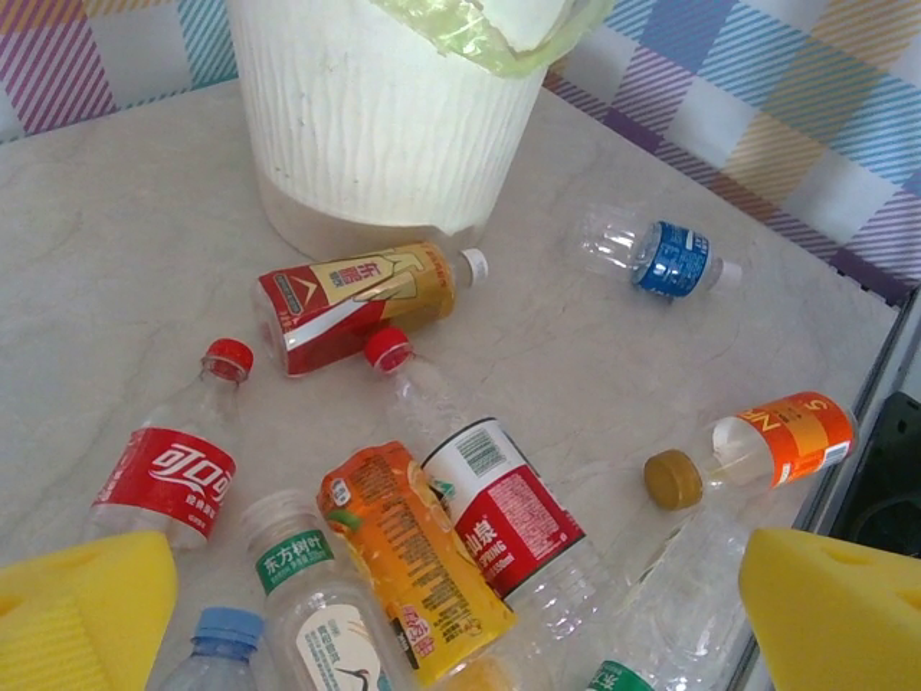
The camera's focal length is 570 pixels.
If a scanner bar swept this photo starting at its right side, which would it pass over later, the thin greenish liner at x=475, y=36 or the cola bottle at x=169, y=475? The cola bottle.
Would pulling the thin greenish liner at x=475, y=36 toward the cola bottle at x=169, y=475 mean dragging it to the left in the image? Yes.
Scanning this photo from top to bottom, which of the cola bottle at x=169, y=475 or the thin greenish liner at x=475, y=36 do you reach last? The cola bottle.
